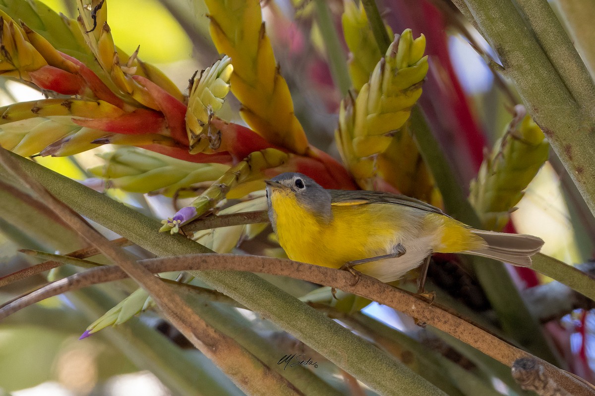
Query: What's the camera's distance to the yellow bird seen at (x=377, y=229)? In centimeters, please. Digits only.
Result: 32.7
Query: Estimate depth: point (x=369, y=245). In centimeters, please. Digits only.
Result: 32.5
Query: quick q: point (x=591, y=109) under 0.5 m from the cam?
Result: yep
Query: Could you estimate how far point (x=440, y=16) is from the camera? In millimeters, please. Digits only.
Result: 356
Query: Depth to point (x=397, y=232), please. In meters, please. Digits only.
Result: 0.326
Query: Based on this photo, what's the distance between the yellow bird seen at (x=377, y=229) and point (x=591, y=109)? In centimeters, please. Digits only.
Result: 11.1
